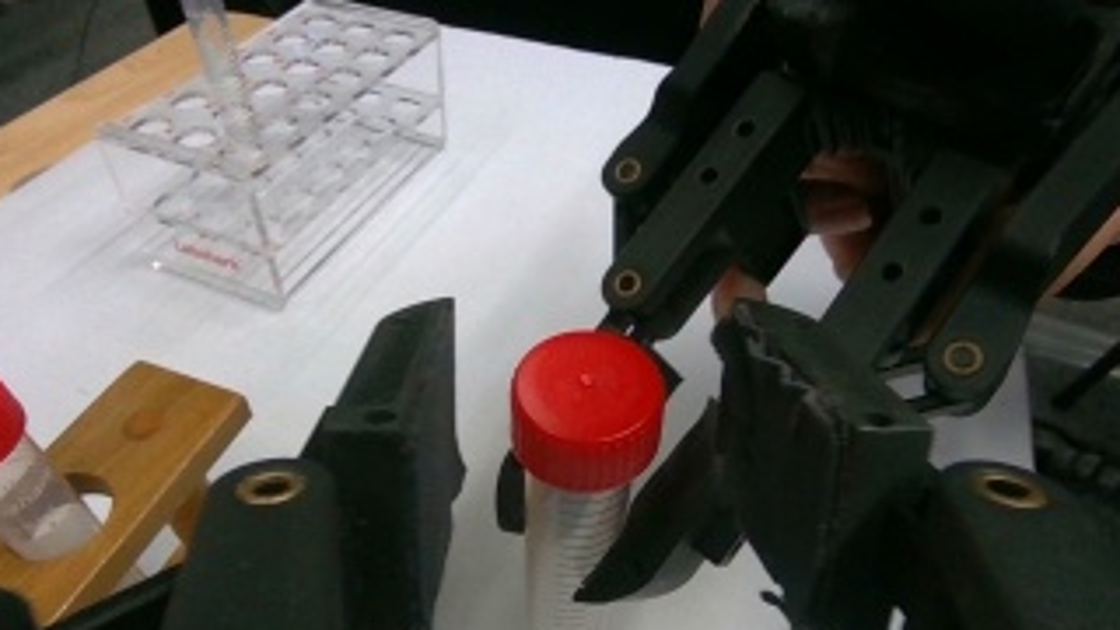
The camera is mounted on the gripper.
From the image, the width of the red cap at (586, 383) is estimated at 0.02 m.
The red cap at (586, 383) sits 0.10 m from the camera.
